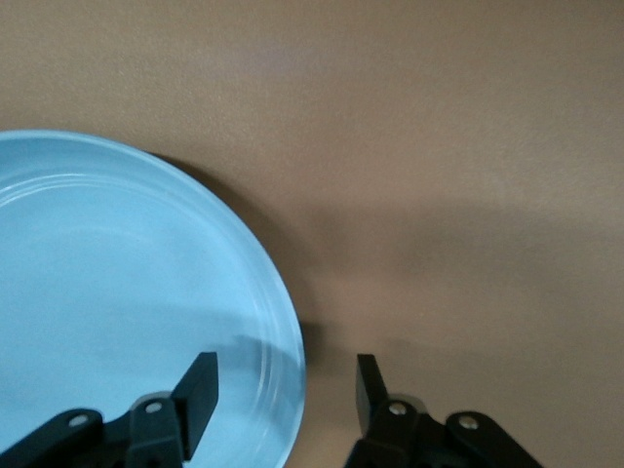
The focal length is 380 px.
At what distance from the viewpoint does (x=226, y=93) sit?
0.163 m

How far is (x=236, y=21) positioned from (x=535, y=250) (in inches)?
6.63

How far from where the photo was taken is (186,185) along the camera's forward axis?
6.03 inches

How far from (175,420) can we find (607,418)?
21.1 centimetres

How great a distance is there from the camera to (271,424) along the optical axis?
7.00 inches

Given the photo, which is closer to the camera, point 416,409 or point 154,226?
point 416,409

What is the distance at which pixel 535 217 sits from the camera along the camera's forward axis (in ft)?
0.567

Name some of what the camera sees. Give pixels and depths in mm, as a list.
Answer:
- plate (117,292): 173 mm

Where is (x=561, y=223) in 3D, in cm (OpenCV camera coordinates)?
(11.4, -0.5, 17.3)

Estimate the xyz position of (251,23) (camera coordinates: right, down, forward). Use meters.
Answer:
(-0.027, -0.089, 0.158)

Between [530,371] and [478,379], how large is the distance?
1.04 inches

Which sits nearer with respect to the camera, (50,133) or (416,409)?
(416,409)

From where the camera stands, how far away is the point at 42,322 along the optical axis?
17.5cm

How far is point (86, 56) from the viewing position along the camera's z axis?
0.160 m

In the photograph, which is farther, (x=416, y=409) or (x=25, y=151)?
(x=25, y=151)

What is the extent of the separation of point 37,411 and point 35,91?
0.496 feet

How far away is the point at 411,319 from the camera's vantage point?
0.596 ft

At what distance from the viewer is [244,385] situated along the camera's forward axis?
0.179 metres
